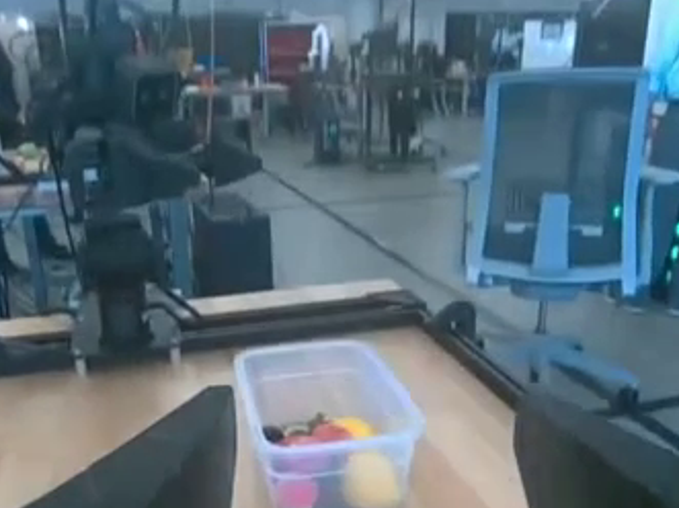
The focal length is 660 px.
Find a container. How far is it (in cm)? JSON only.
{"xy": [337, 425], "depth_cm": 55.3}
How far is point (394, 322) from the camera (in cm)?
87.4
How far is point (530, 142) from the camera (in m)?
2.23
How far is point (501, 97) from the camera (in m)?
2.21
